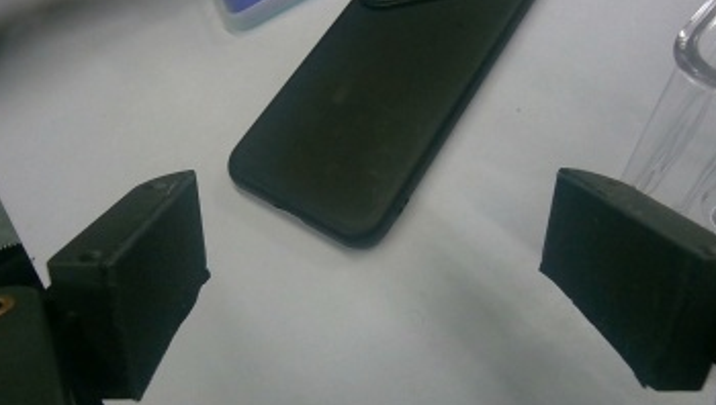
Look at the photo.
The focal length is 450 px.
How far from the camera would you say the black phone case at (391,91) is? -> It's 17.7 centimeters away.
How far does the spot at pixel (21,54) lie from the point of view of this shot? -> 29.2 centimeters.
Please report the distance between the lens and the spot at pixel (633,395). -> The spot at pixel (633,395) sits about 11.9 centimeters away.
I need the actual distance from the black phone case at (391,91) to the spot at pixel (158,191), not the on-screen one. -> About 11.2 centimeters apart.
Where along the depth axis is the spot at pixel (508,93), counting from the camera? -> 17.3 centimeters.
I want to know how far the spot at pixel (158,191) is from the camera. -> The camera is 8.9 centimeters from the spot at pixel (158,191).
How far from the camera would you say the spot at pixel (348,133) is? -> Estimated at 17.4 centimeters.
